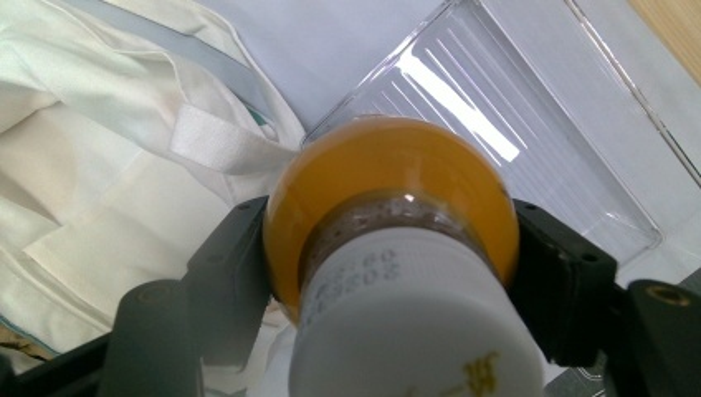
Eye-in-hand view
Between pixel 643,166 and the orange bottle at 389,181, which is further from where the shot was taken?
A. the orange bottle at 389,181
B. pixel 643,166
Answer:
B
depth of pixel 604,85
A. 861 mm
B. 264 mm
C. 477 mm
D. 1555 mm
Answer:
B
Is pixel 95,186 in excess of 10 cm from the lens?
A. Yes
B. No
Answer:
A
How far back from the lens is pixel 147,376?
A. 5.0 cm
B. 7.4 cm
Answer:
A
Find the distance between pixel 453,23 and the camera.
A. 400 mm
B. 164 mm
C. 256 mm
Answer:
C
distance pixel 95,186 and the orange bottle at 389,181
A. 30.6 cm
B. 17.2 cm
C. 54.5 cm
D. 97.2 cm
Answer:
A
